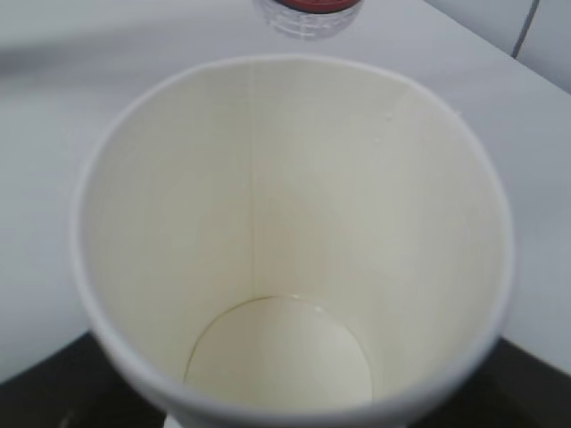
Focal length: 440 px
Comparing the spot at x=550, y=45 with the spot at x=306, y=329, the nearer to the camera is the spot at x=306, y=329.
The distance from the camera to the spot at x=7, y=390 is 6.5 centimetres.
Comparing how far the spot at x=492, y=39 and the spot at x=514, y=342 are from the camera, the farther is the spot at x=492, y=39.
Going straight from the spot at x=306, y=329 to the spot at x=7, y=390 covers 9.8 centimetres.
The spot at x=18, y=393 is at a depth of 6.4 centimetres.
The spot at x=517, y=389 appears at a camera distance of 6.4 centimetres.
